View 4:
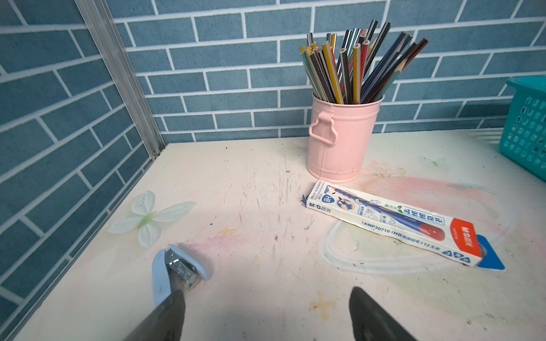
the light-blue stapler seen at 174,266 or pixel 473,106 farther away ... Pixel 473,106
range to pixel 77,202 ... 12.0 inches
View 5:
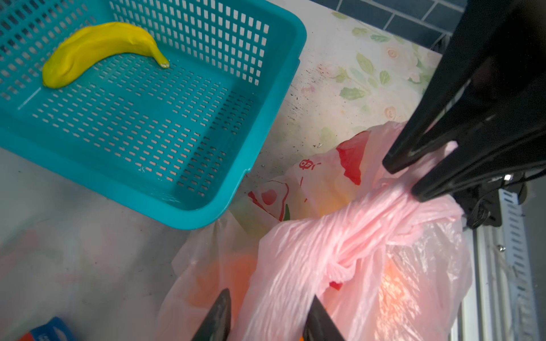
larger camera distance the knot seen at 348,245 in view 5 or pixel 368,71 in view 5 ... Pixel 368,71 in view 5
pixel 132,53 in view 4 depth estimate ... 15.1 inches
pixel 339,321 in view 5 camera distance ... 3.9 inches
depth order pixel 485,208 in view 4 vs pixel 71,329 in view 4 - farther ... Pixel 485,208 in view 4
